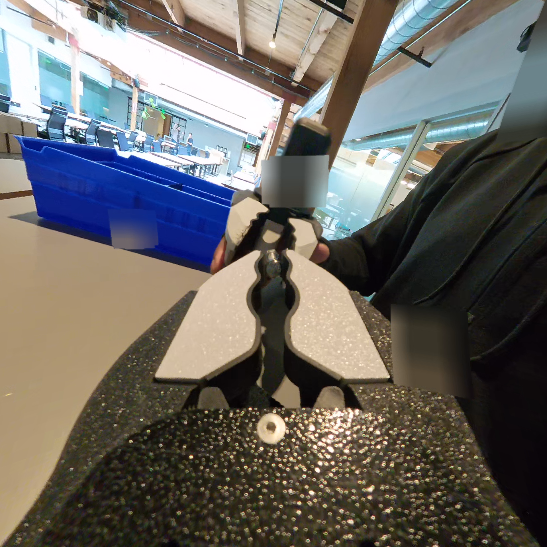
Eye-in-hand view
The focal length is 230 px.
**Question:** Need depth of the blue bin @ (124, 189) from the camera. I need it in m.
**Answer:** 0.318 m

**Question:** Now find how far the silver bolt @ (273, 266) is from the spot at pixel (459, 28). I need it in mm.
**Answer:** 3750 mm

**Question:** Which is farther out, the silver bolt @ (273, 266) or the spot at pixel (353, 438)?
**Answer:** the silver bolt @ (273, 266)

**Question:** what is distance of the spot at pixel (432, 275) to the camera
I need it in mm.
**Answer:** 286 mm

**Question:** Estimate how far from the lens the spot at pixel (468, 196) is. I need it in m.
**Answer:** 0.289 m

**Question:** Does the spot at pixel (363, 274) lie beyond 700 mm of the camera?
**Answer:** no

